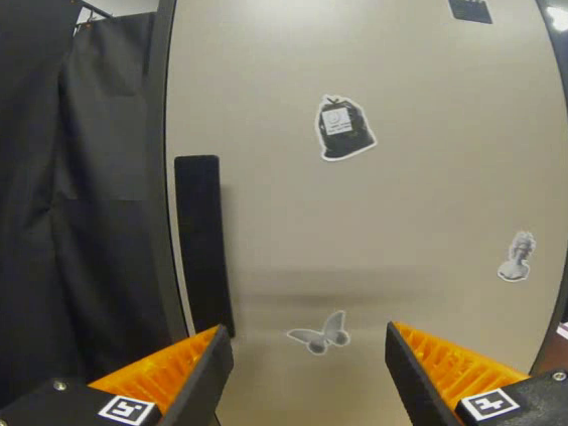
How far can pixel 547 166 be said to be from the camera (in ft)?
0.720

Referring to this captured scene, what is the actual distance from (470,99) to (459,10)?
0.327 ft

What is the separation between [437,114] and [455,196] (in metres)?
0.076

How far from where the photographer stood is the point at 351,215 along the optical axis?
24.2 cm

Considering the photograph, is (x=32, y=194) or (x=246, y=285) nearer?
(x=246, y=285)

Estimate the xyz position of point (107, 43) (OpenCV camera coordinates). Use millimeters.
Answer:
(-750, -769, 1043)

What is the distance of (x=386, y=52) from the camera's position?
22.0 cm

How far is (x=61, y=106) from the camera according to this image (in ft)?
3.254

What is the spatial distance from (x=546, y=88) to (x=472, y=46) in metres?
0.085

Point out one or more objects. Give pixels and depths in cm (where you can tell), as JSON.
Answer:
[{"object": "dark vertical handle", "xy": [200, 242], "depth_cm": 23.6}, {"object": "butterfly sticker", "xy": [318, 335]}, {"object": "small bust sticker", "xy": [516, 256], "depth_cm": 23.6}, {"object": "dark bag-shaped sticker", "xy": [345, 128], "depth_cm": 23.2}, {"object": "cabinet door", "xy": [363, 64], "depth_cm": 22.3}]

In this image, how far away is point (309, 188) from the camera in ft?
0.790

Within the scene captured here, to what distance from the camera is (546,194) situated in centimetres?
22.3

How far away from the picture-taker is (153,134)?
0.236 meters

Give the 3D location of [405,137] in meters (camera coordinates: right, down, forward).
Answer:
(0.090, -0.064, 0.229)

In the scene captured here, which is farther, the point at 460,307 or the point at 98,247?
the point at 98,247

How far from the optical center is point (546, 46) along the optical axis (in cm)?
19.9

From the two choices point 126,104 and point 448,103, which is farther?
point 126,104

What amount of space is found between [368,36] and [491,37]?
0.385ft
